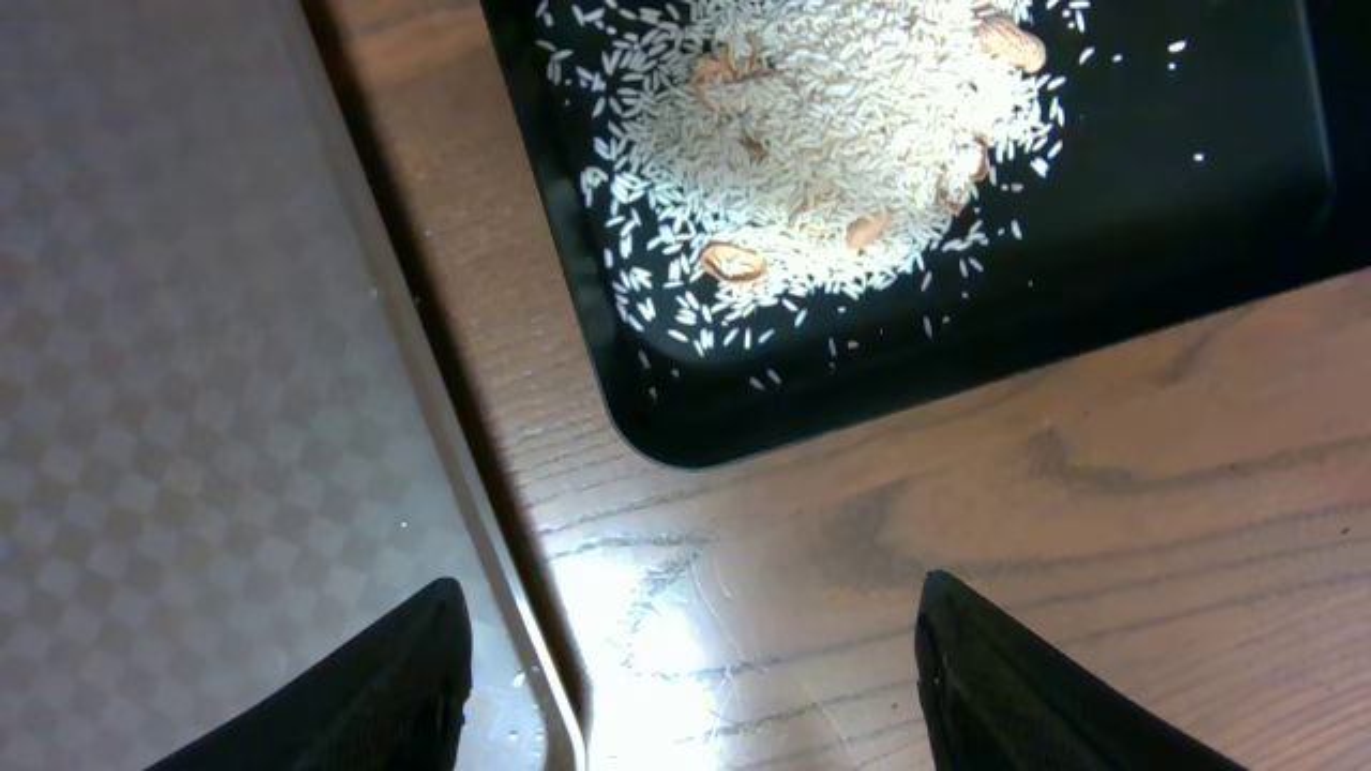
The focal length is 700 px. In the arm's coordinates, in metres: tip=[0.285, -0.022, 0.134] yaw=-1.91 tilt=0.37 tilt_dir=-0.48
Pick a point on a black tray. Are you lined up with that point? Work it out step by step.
Black tray: pixel (707, 437)
Going straight down, the gripper lands at: (659, 456)
Error right in the picture ~ 0.015 m
Error up in the picture ~ 0.008 m
Picture right, in the arm's axes = (cos(yaw), sin(yaw)) = (cos(-1.91), sin(-1.91)) = (-0.333, -0.943)
Picture up, in the arm's axes = (-sin(yaw), cos(yaw)) = (0.943, -0.333)
Move = error right * picture right + error up * picture up = 0.015 * (-0.333, -0.943) + 0.008 * (0.943, -0.333) = (0.003, -0.017) m
New position = tip + move = (0.285, -0.022) + (0.003, -0.017) = (0.288, -0.039) m
Distance to move = sqrt(0.003**2 + (-0.017)**2) = 0.017 m
Lined up (within 0.02 m)? 0.017 < 0.02, so yes
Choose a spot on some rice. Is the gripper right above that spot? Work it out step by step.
Rice: pixel (836, 150)
Going straight down, the gripper lands at: (659, 456)
Error right in the picture ~ 0.056 m
Error up in the picture ~ 0.100 m
Picture right, in the arm's axes = (cos(yaw), sin(yaw)) = (cos(-1.91), sin(-1.91)) = (-0.333, -0.943)
Picture up, in the arm's axes = (-sin(yaw), cos(yaw)) = (0.943, -0.333)
Move = error right * picture right + error up * picture up = 0.056 * (-0.333, -0.943) + 0.100 * (0.943, -0.333) = (0.076, -0.086) m
New position = tip + move = (0.285, -0.022) + (0.076, -0.086) = (0.361, -0.108) m
Distance to move = sqrt(0.076**2 + (-0.086)**2) = 0.115 m
Lined up (within 0.02 m)? 0.115 >= 0.02, so no
